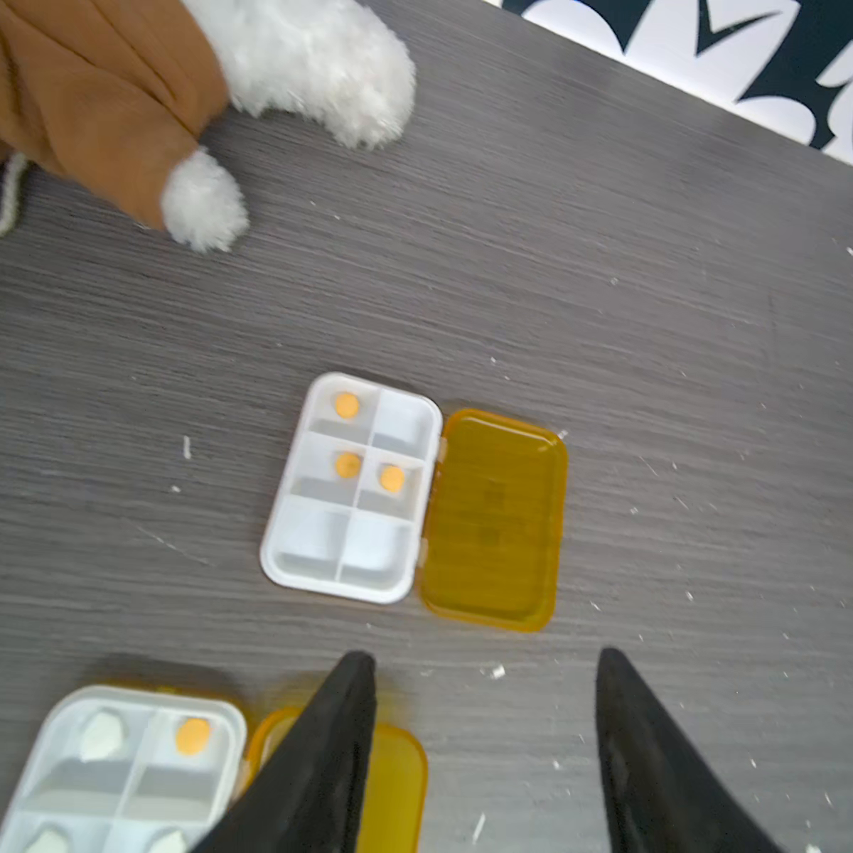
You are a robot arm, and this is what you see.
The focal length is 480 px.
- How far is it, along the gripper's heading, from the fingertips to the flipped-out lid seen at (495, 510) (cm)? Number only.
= 14.2
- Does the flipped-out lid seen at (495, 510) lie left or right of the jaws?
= right
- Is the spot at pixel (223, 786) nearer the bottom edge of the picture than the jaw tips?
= yes
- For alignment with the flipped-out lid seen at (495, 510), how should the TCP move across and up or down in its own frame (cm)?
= 1.3 right; 7.1 down
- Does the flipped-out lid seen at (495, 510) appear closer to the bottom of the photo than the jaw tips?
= no
